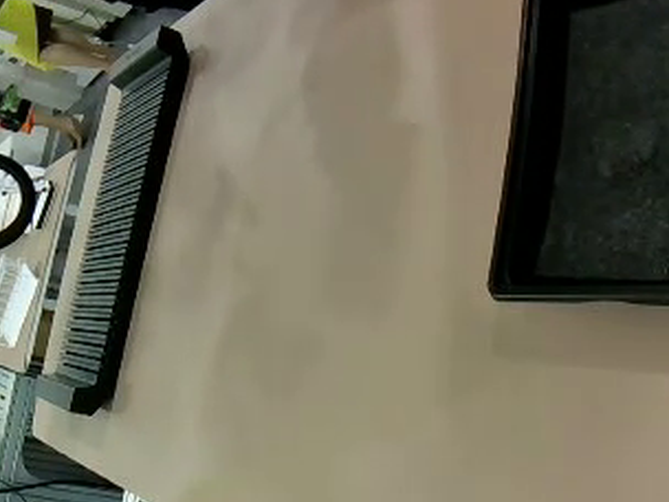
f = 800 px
Relative to the spot at pixel x=654, y=478, how far back does the spot at pixel x=489, y=133 sit?
=> roughly 6.3 inches
Relative to the spot at pixel x=586, y=337, how far back does the spot at pixel x=227, y=194 sit?
=> roughly 14.9 inches
Relative to the spot at pixel x=571, y=86, how far back does the spot at pixel x=289, y=384 sit?
=> roughly 6.8 inches
Report the point-to-point distance between the spot at pixel x=289, y=384 and the spot at pixel x=654, y=478.
=> roughly 12.6 inches
Report the depth value at the spot at pixel x=58, y=375.
=> roughly 38.3 inches
